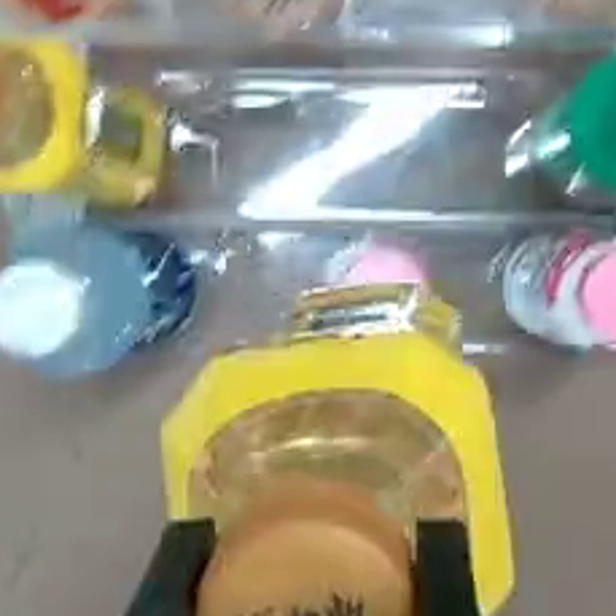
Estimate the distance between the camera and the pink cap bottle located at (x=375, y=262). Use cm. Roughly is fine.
49 cm from the camera.

